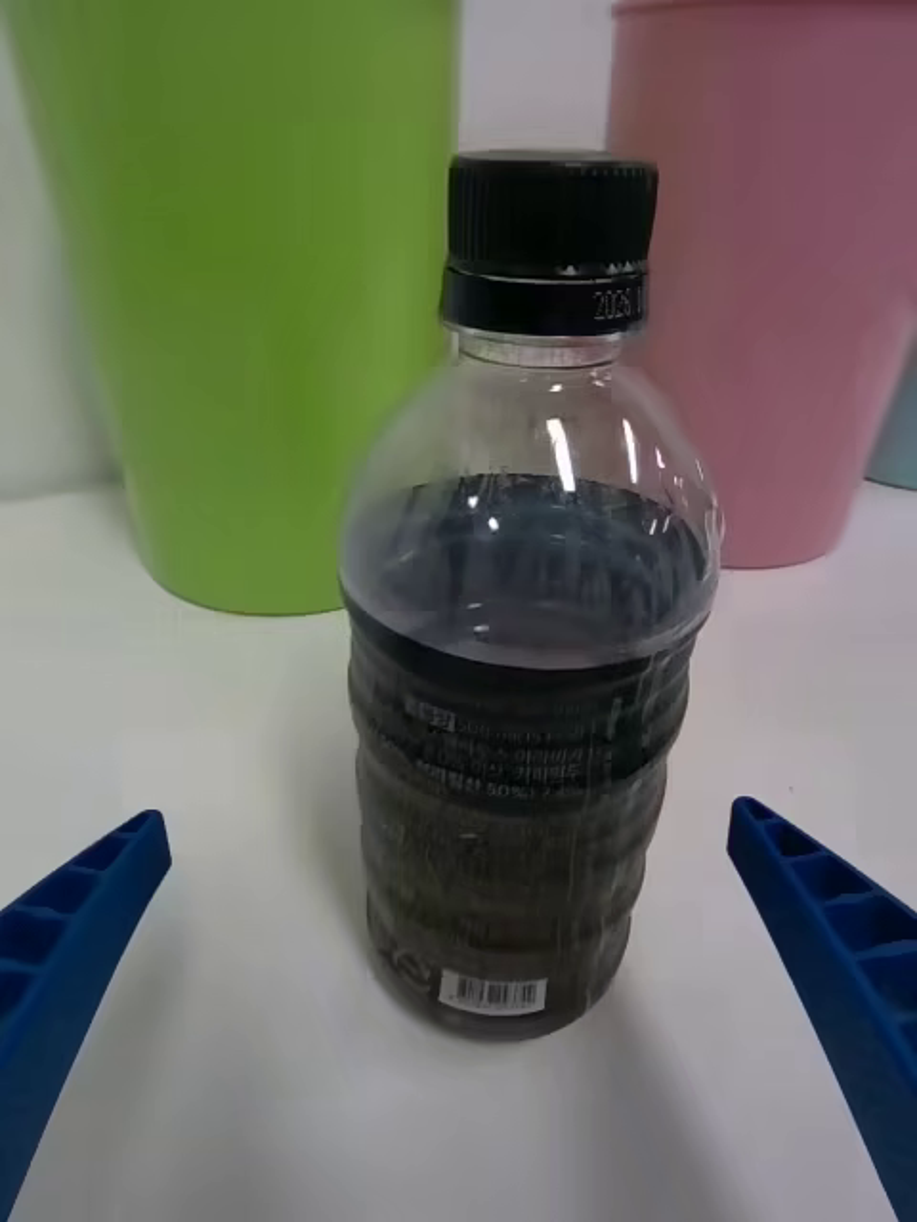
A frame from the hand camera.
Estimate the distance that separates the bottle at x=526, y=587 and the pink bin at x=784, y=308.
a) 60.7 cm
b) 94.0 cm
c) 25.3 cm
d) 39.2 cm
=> c) 25.3 cm
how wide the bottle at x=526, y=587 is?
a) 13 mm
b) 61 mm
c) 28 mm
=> b) 61 mm
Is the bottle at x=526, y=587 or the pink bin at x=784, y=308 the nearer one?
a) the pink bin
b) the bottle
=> b) the bottle
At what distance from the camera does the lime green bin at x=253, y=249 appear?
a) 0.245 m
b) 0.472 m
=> a) 0.245 m
